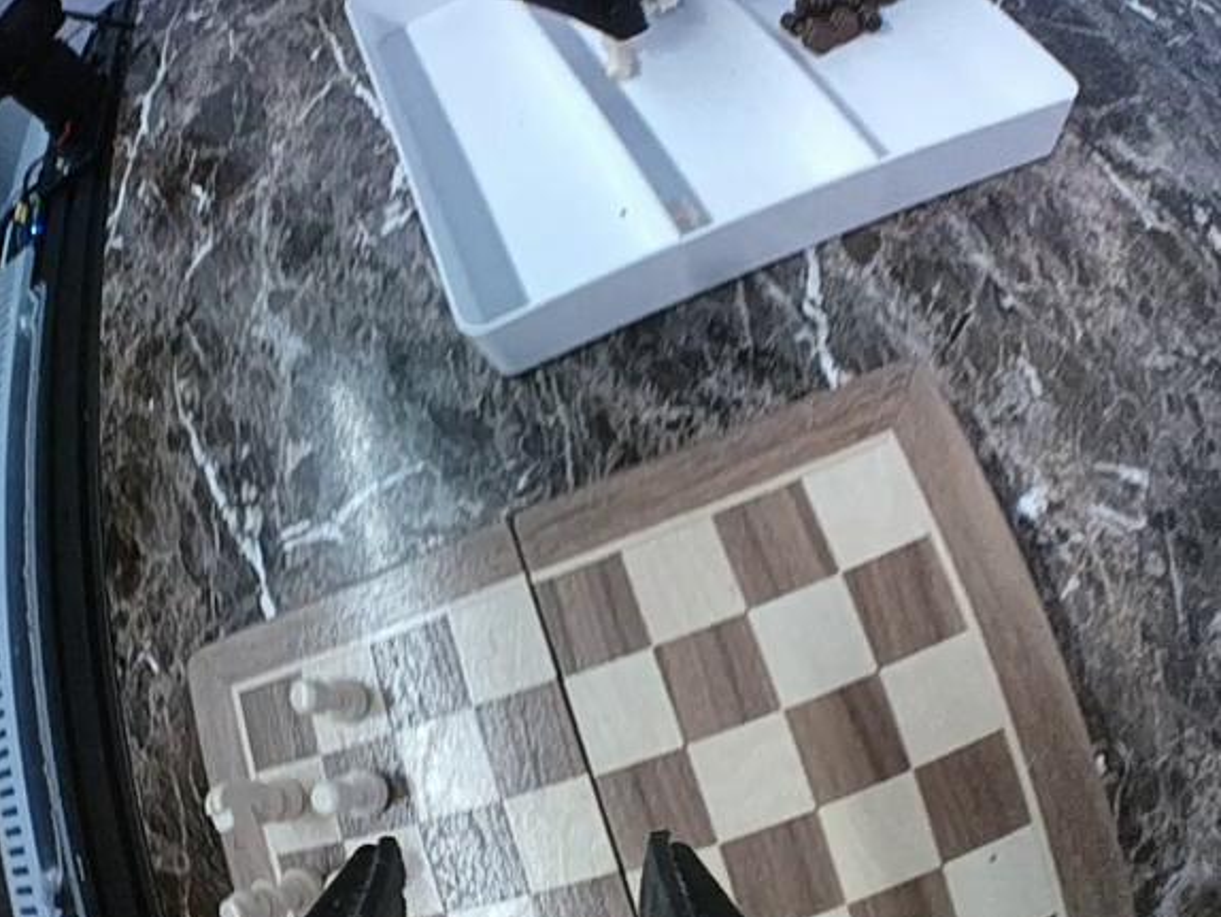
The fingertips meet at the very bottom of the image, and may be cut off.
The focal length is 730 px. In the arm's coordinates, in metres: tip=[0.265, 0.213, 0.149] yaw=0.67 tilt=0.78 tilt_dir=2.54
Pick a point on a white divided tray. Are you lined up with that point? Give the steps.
White divided tray: pixel (586, 198)
Going straight down, the gripper lands at: (637, 796)
Offset right in the image: about -0.011 m
Offset up in the image: about 0.227 m
Image right, in the arm's axes = (cos(yaw), sin(yaw)) = (cos(0.67), sin(0.67)) = (0.784, 0.621)
Image up, in the arm's axes = (-sin(yaw), cos(yaw)) = (-0.621, 0.784)
Move = offset right * image right + offset up * image up = -0.011 * (0.784, 0.621) + 0.227 * (-0.621, 0.784) = (-0.150, 0.171) m
Target = tip + move = (0.265, 0.213) + (-0.150, 0.171) = (0.115, 0.384) m
Length of the move = sqrt((-0.150)^2 + 0.171^2) = 0.227 m
Lined up (within 0.02 m)? 0.227 >= 0.02, so no
